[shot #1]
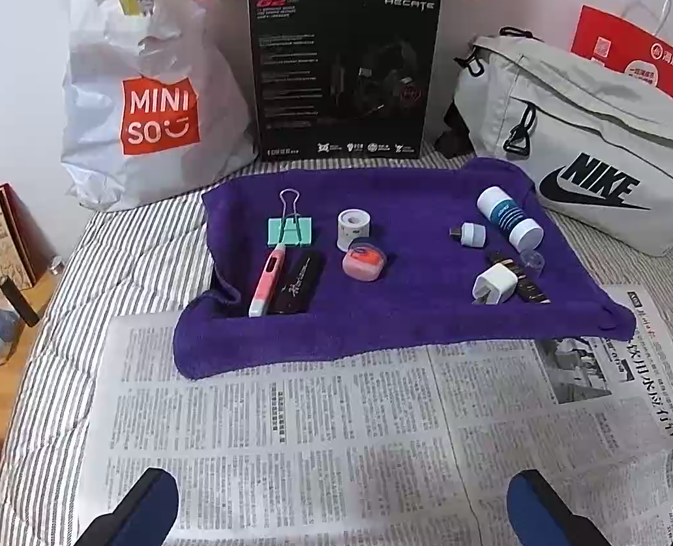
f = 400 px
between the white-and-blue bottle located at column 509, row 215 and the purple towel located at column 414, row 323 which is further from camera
The white-and-blue bottle.
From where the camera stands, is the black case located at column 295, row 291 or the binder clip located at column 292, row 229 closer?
The black case.
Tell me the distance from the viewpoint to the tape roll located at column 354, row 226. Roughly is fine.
Around 36 cm.
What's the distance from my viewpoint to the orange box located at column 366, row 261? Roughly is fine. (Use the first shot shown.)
Around 34 cm.
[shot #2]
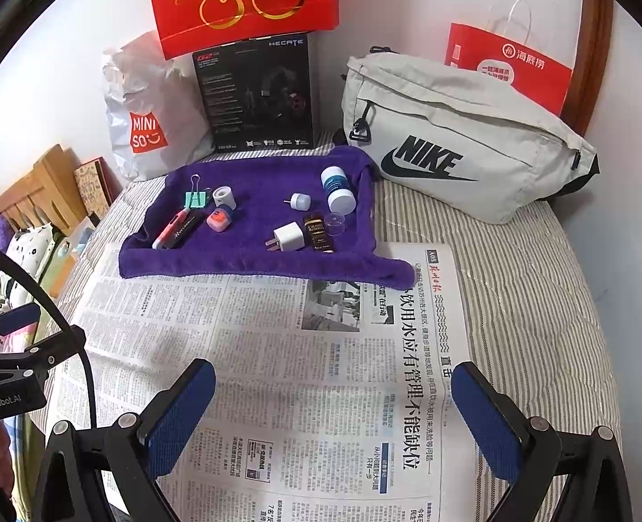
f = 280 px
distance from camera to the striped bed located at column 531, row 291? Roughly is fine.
Around 29 cm.
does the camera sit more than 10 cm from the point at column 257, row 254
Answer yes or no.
Yes.
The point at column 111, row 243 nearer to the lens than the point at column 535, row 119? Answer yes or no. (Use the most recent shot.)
No.
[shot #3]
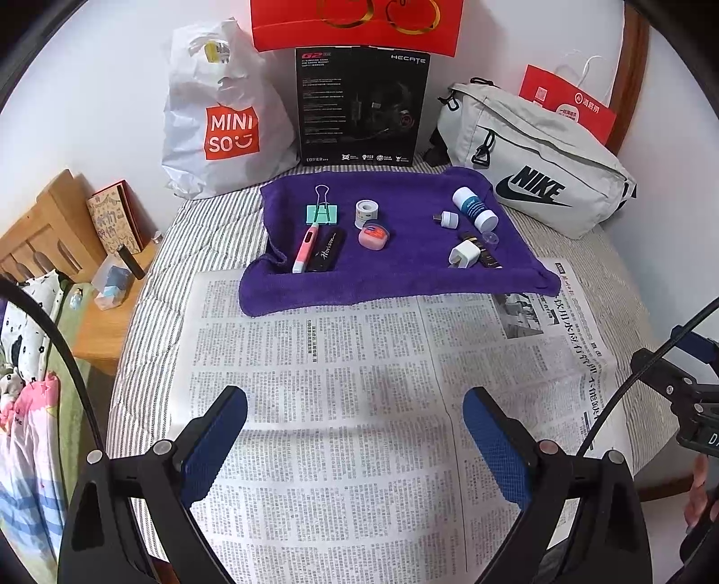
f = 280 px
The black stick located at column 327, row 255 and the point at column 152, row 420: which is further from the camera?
The black stick located at column 327, row 255.
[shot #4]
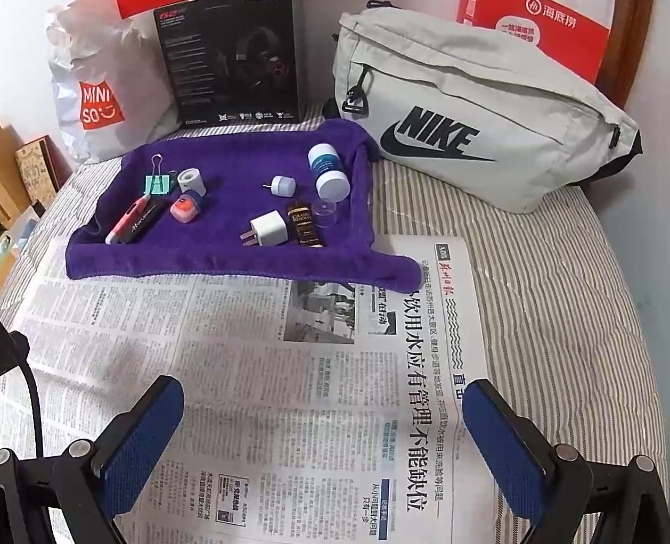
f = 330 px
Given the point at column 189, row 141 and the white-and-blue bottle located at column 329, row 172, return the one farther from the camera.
The point at column 189, row 141.
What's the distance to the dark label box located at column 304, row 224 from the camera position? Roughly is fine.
Around 33 cm.
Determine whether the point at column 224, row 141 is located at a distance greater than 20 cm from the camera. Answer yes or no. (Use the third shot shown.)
Yes.
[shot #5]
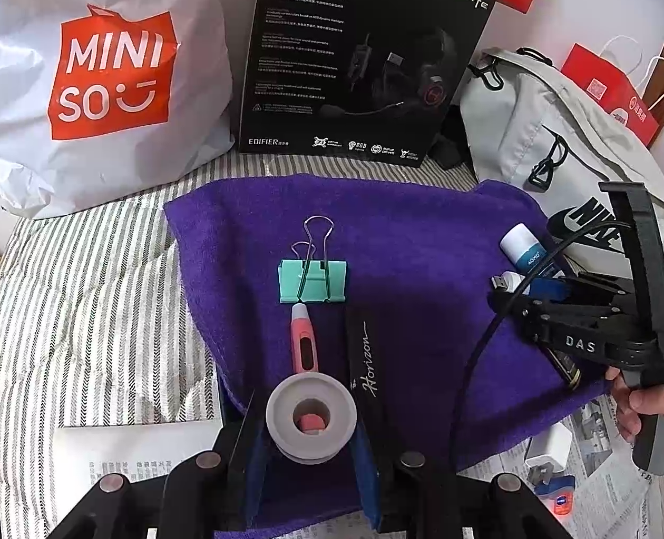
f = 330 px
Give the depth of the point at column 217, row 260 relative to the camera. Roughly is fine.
Around 18 cm.
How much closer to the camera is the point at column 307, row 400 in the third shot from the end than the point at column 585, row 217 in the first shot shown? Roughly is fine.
19 cm.
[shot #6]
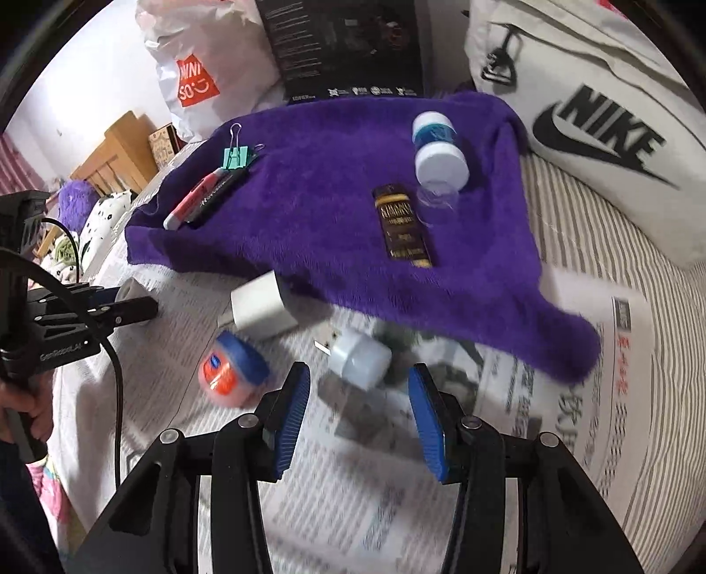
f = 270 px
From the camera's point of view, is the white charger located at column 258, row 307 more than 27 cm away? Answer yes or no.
No.
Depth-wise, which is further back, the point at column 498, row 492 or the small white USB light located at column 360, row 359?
The small white USB light located at column 360, row 359.
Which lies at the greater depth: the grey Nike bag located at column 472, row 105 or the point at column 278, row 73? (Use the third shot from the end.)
The point at column 278, row 73.
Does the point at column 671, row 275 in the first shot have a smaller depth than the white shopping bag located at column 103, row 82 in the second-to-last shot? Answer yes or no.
No.
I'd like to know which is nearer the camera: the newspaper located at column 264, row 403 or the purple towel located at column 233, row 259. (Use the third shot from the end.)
The newspaper.
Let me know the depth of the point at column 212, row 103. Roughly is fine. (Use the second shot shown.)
Around 44 cm.
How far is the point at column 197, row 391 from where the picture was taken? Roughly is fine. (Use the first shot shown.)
Around 28 cm.
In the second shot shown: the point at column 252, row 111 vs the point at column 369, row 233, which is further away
The point at column 252, row 111.
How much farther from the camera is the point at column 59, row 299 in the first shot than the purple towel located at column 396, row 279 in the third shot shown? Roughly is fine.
8 cm.
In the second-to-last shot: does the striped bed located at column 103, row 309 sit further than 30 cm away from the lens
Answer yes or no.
No.
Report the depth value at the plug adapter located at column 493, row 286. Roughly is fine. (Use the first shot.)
Around 32 cm.
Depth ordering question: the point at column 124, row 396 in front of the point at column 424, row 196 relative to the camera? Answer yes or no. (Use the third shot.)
Yes.
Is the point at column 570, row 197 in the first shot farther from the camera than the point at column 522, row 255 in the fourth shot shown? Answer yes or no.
Yes.
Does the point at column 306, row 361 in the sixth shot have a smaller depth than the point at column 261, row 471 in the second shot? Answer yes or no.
Yes.
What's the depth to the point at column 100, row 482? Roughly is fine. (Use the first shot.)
Around 22 cm.
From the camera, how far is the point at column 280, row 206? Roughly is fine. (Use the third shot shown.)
Around 35 cm.
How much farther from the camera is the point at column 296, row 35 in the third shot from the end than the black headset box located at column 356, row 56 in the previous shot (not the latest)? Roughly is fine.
13 cm.
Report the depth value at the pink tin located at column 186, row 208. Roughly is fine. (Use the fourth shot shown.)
Around 34 cm.
